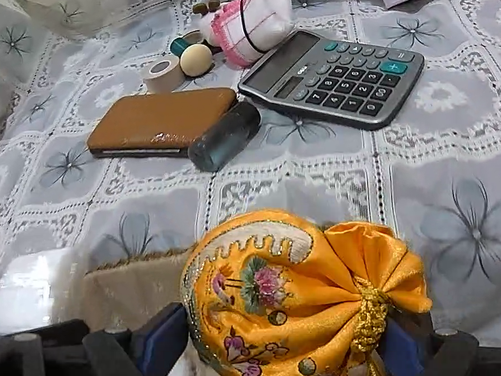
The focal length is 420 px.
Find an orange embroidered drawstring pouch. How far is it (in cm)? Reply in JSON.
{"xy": [300, 305], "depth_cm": 11.9}
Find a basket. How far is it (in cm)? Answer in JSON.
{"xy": [132, 288], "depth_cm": 30.5}
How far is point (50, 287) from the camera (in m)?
0.177
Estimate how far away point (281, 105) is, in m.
0.355
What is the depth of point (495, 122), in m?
0.280
